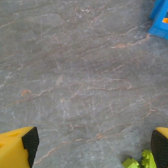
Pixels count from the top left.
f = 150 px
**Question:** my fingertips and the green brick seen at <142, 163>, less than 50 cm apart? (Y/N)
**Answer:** Y

